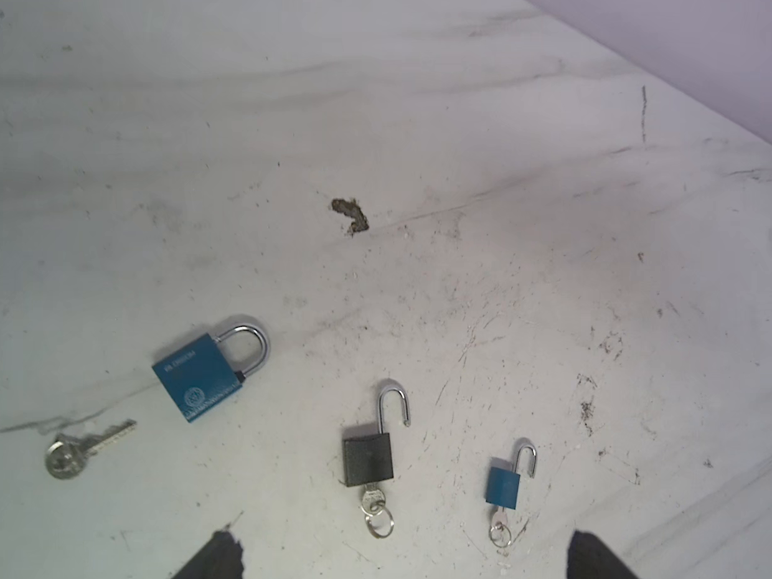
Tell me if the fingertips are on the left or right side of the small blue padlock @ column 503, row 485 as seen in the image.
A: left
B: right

A: left

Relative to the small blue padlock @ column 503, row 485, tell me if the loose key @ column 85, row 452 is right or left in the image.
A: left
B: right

A: left

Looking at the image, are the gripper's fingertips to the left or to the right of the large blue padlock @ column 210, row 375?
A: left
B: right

B: right

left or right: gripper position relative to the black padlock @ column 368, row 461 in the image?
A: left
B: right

B: right

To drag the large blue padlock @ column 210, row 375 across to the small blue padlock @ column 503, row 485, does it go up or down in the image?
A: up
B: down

B: down

